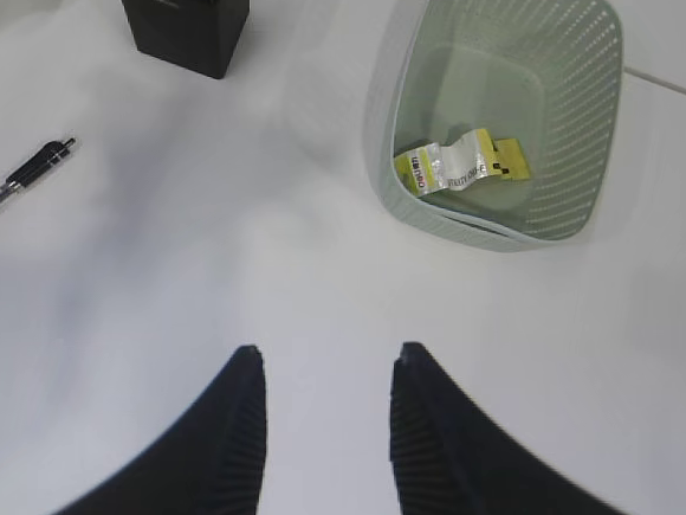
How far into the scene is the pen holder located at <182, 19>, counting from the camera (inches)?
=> Approx. 16.0 in
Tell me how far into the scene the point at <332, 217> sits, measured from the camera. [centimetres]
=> Approx. 46.9 cm
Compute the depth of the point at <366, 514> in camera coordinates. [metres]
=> Approx. 0.428 m
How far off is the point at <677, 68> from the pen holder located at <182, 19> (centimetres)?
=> Approx. 44.4 cm
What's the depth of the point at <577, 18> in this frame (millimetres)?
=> Approx. 459 mm
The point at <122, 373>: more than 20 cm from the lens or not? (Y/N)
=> Y
